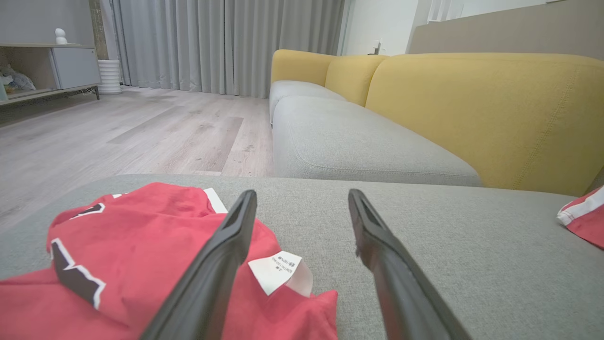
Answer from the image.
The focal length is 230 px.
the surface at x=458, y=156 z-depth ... 77.5 cm
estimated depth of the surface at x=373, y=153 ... 61.2 cm
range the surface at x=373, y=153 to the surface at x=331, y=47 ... 321.2 cm
